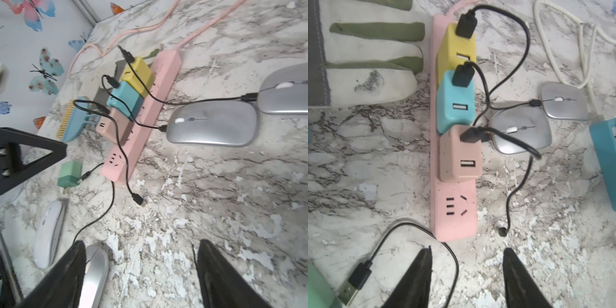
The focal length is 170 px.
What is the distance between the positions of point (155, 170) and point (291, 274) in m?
0.169

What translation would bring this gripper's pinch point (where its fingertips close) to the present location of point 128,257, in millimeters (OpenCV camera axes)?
(-26, 81, 137)

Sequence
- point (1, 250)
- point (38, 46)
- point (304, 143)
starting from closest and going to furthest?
point (304, 143) → point (1, 250) → point (38, 46)

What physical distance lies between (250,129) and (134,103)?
0.160m

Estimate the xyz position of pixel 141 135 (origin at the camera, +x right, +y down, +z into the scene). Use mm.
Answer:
(-22, -27, 274)

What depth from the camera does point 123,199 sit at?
0.270 metres

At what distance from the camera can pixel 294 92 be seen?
0.626ft

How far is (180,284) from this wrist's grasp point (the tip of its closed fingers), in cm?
13.3

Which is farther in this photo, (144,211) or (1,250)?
(1,250)

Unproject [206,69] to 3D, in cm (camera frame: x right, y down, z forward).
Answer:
(8.2, -12.4, 28.2)

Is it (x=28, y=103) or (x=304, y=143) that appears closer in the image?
(x=304, y=143)

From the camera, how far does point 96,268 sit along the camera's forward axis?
228 mm

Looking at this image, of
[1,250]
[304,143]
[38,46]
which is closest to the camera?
[304,143]

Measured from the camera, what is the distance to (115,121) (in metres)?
0.243

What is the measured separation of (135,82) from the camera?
261 mm

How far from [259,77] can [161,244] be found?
0.234 meters

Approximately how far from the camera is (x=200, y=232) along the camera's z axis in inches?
7.96

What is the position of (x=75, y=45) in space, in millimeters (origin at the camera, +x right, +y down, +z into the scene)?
(-304, -389, 631)

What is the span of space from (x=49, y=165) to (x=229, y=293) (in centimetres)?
19.1

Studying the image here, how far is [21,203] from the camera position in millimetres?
428

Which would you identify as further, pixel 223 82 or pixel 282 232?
pixel 223 82

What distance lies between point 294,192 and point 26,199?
1.754 feet

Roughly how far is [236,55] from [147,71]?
0.130 m

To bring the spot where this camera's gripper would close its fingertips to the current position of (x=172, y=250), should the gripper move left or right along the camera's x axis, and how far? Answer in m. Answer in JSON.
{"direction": "right", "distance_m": 0.030}

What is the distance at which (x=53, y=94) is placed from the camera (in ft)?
2.009

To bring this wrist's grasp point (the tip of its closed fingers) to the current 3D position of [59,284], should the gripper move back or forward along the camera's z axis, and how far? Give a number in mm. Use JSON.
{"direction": "back", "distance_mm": 30}

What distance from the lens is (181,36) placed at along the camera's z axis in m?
0.342
